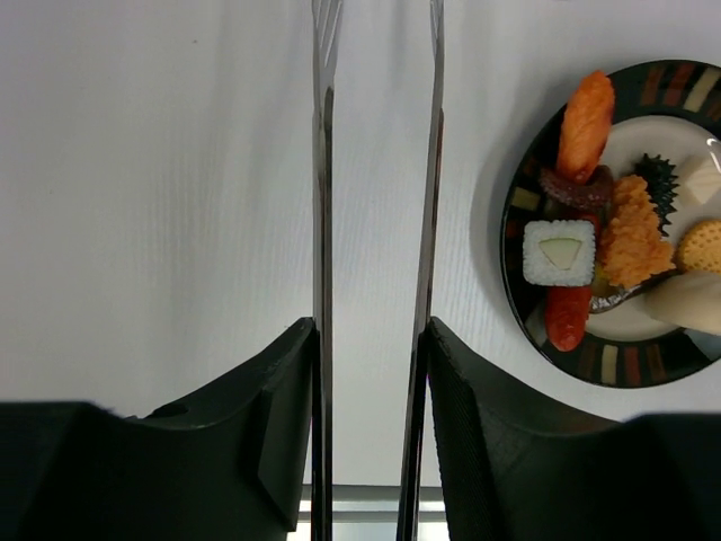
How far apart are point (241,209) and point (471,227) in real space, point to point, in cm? I get 15.6 cm.
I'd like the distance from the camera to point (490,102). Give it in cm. Around 29.1 cm.
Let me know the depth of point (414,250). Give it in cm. 30.6 cm.
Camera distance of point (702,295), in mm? It's roughly 277 mm from the lens.
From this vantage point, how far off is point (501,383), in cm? 8.9 cm.
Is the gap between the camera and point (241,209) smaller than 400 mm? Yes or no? Yes
